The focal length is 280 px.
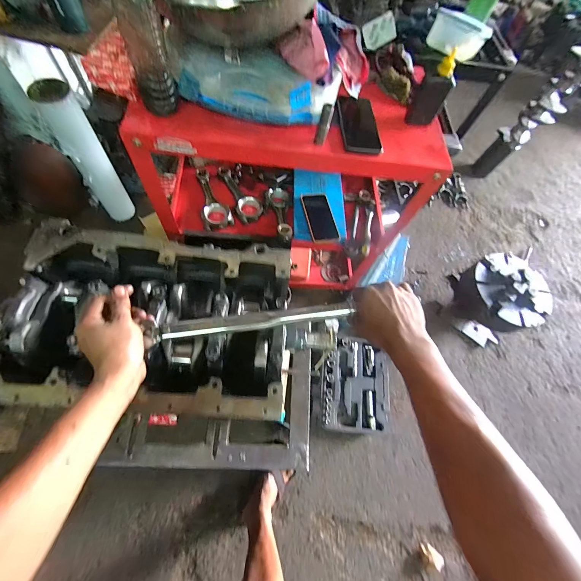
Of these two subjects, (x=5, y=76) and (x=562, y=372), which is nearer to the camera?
(x=5, y=76)

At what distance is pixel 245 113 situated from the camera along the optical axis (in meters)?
0.513

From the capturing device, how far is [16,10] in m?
0.735

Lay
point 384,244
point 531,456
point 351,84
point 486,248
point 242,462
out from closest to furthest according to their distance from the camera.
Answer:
point 351,84, point 242,462, point 384,244, point 531,456, point 486,248

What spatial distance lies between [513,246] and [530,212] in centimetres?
30.4

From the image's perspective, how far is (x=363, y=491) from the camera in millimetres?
972

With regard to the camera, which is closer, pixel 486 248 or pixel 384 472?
pixel 384 472

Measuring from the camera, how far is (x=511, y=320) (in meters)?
1.032

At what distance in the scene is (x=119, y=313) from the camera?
1.176 ft

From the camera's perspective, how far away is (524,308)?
104.3 cm

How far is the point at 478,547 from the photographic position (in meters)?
0.221

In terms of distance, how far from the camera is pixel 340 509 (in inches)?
37.05

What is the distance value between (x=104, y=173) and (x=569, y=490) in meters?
2.108

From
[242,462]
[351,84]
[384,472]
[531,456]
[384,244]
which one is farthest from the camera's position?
[531,456]

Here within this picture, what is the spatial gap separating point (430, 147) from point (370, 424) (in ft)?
2.845

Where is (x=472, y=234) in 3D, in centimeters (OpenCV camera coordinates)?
(95.7, -29.6, 148.7)

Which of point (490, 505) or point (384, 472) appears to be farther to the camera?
point (384, 472)

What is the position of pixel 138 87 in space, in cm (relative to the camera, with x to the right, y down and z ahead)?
(-26.6, -35.4, 49.4)

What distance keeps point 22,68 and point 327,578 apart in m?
1.879

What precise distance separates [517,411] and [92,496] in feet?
5.102

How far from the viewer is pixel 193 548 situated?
85.3cm

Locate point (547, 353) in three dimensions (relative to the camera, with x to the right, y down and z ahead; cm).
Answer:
(117.0, 28.8, 129.1)

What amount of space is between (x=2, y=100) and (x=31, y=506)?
135.5 centimetres
